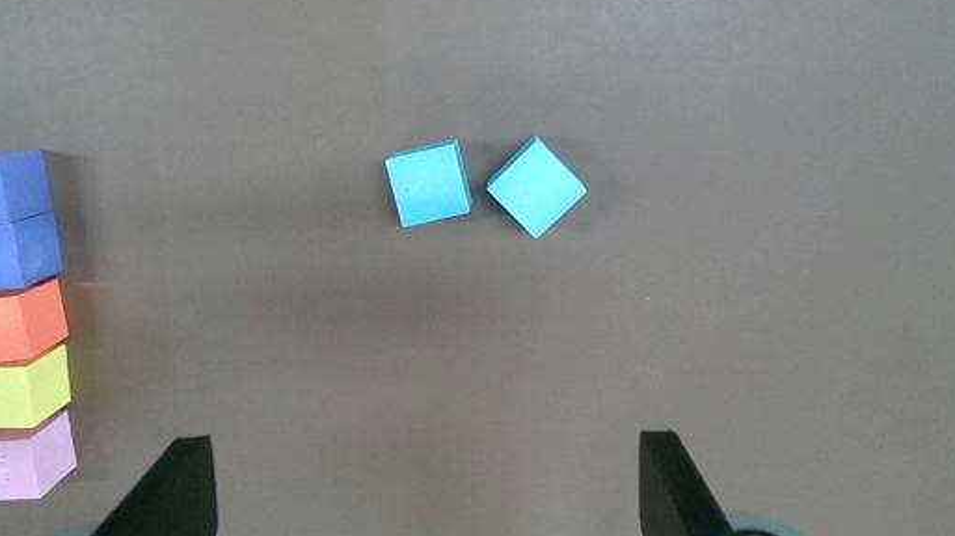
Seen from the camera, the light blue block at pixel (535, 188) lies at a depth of 0.609 meters.
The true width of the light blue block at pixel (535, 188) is 0.065 meters.
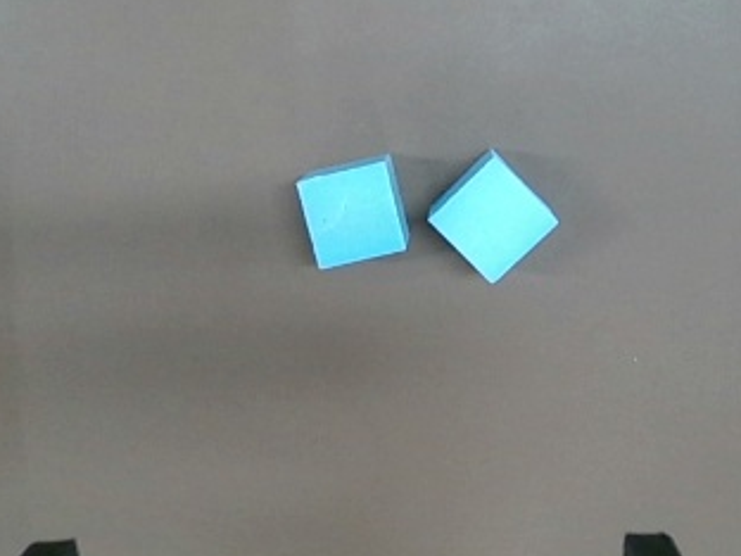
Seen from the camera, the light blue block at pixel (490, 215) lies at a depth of 0.598 meters.
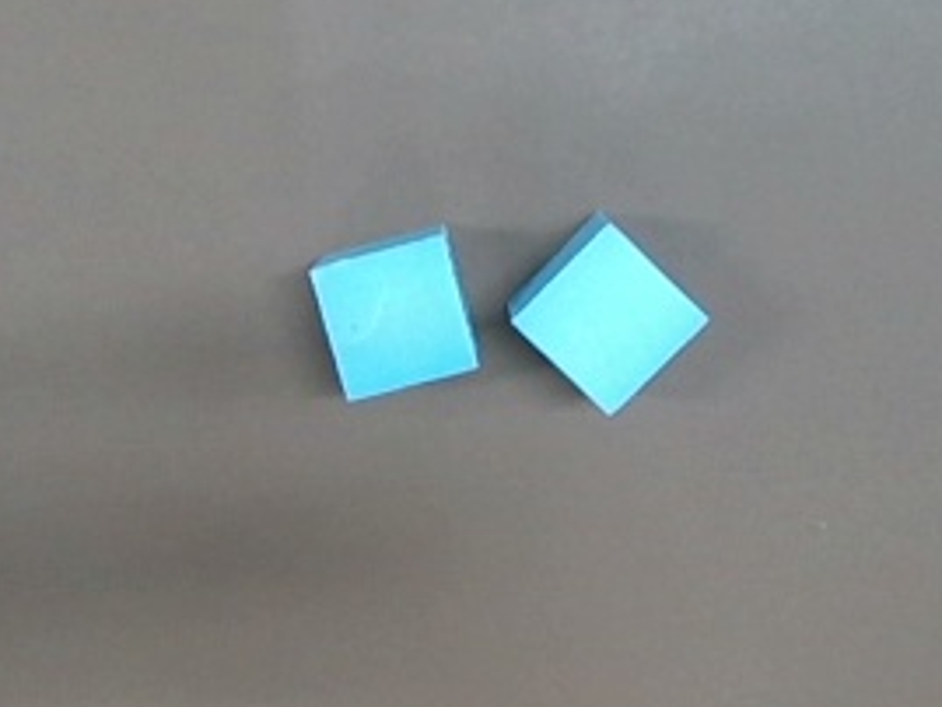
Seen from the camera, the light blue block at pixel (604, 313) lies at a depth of 0.581 meters.
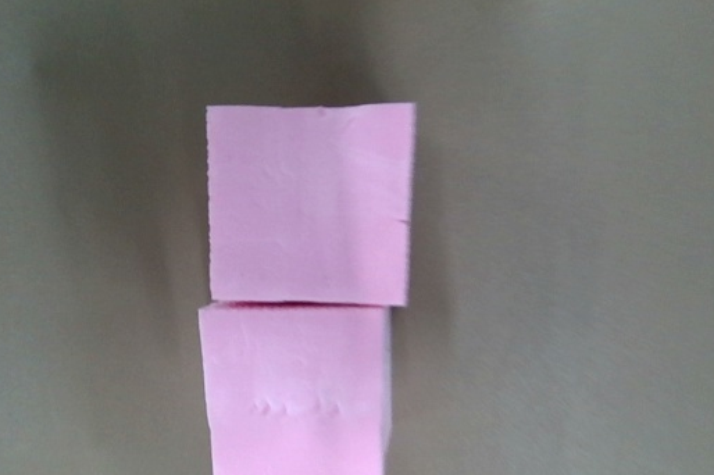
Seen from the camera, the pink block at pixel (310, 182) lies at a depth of 0.155 meters.
